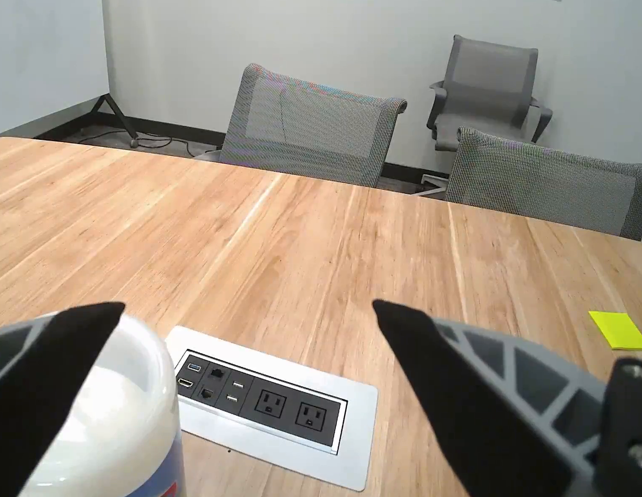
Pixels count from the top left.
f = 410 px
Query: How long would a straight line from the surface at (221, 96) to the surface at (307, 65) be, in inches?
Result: 24.9
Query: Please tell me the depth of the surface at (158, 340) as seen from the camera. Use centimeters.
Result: 21.3
